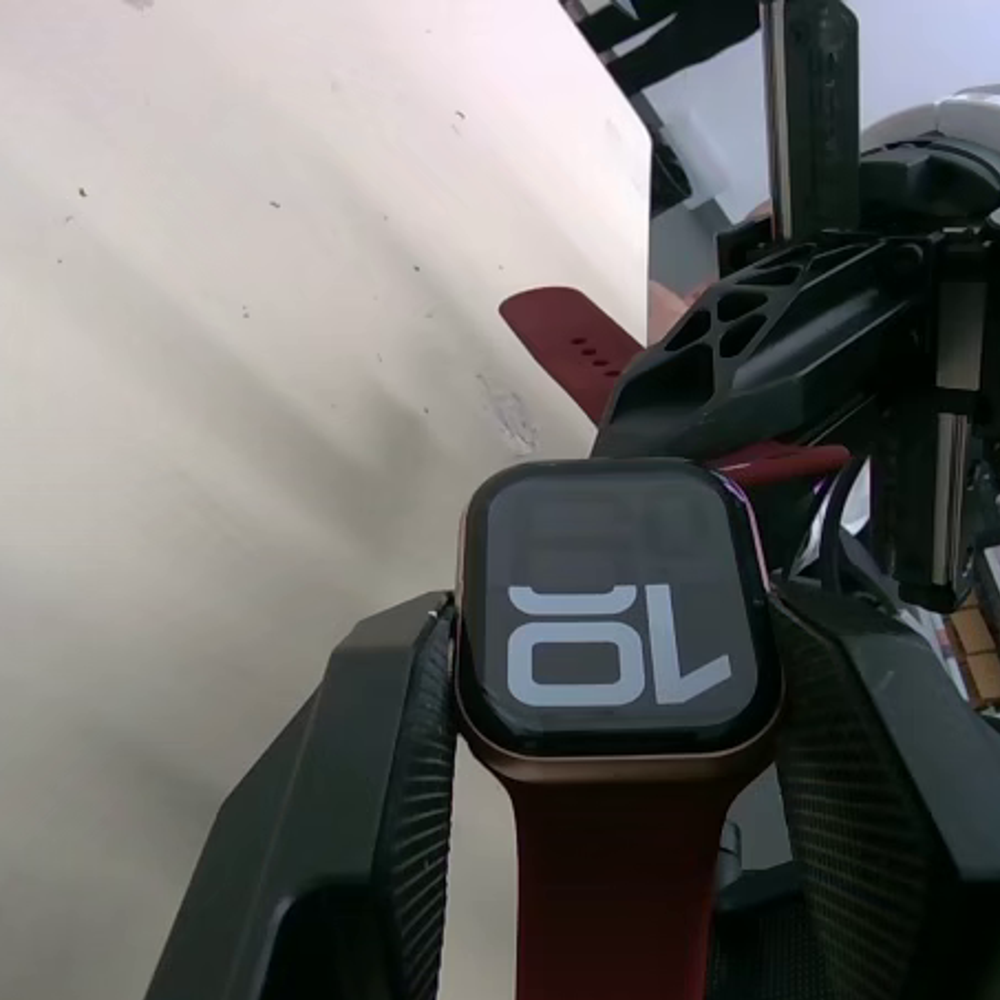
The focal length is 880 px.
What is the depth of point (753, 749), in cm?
8.4
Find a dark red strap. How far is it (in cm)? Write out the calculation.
Location: (614, 859)
Endpoints: (519, 921), (707, 921)
Size in pixels = 707 − 519 = 188 px
Actual size ≈ 1.9 cm
Depth = focal length × actual size ÷ size in pixels = 880 × 1.9 ÷ 188 = 8.9 cm
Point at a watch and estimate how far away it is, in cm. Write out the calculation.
Location: (619, 683)
Endpoints: (482, 759), (771, 759)
Size in pixels = 771 − 482 = 289 px
Actual size ≈ 2.8 cm
Depth = focal length × actual size ÷ size in pixels = 880 × 2.8 ÷ 289 = 8.5 cm
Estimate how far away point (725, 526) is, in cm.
10.0
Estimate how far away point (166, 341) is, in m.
0.159
